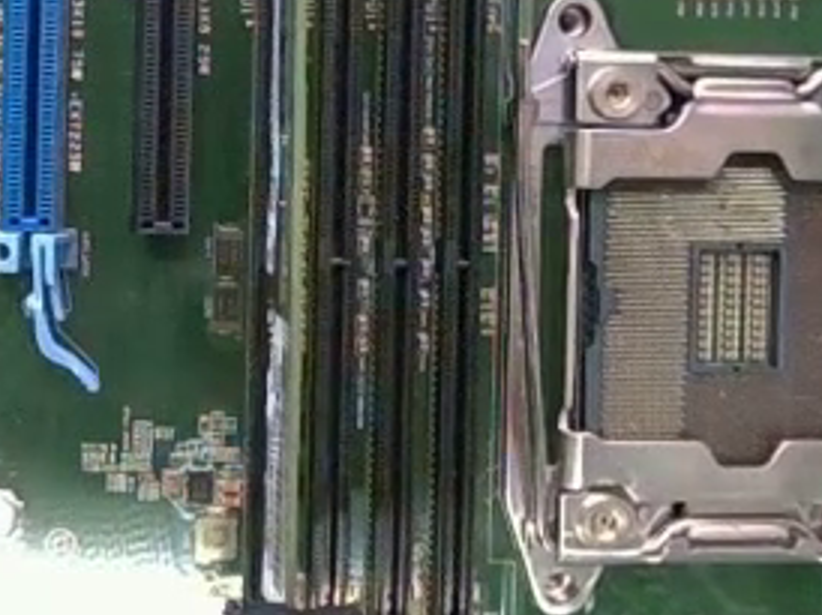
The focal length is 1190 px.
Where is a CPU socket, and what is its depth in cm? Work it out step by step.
Location: (739, 322)
Edges: (747, 58), (747, 562)
Size in pixels = 562 - 58 = 504 px
True size ~ 8.4 cm
Depth = focal length * true size / size in pixels = 1190 * 8.4 / 504 = 19.8 cm
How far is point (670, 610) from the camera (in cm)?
20.0
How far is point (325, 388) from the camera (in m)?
0.194
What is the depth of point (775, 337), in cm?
19.8
